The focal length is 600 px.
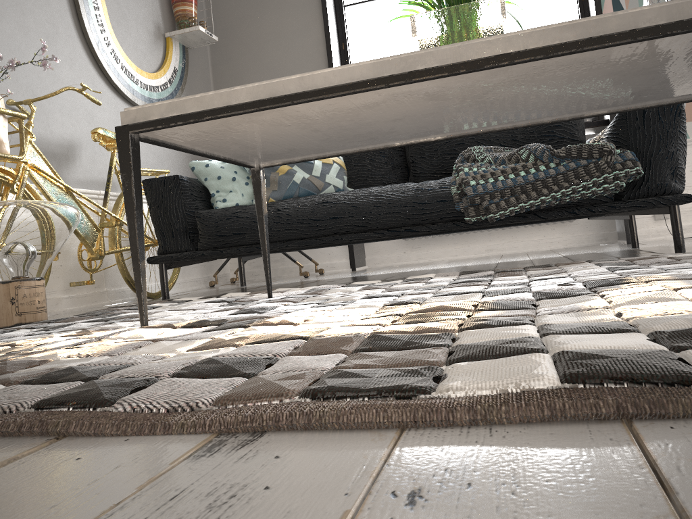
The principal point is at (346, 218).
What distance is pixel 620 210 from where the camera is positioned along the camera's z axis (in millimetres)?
2217

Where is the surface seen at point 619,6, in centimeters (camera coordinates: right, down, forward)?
(173, -134, 379)

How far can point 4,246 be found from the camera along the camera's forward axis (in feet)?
6.34

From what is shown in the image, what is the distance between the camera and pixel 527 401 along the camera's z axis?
1.43ft

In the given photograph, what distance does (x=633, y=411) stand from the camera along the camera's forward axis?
412 mm

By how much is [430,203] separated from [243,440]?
76.9 inches

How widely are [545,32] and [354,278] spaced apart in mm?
2045

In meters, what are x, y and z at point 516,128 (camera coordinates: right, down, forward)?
(0.50, -0.27, 1.77)

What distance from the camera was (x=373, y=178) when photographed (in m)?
3.03

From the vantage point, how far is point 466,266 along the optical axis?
301 cm

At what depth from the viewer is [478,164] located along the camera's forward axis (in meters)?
2.48

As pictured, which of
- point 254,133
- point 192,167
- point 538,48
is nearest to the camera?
point 538,48

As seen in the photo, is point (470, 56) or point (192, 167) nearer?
point (470, 56)

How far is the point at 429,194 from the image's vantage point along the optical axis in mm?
2395

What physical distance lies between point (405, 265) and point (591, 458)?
385 centimetres

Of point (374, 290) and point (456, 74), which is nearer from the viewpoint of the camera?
point (456, 74)

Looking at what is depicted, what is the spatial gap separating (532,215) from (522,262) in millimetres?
556

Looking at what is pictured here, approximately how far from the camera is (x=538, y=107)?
155 cm

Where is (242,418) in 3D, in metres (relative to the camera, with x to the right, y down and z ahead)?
(-0.09, 0.17, 0.50)

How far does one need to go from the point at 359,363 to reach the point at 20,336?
1221 millimetres

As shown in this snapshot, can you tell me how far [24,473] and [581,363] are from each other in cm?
44

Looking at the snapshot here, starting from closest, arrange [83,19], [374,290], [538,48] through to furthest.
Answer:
[538,48]
[374,290]
[83,19]
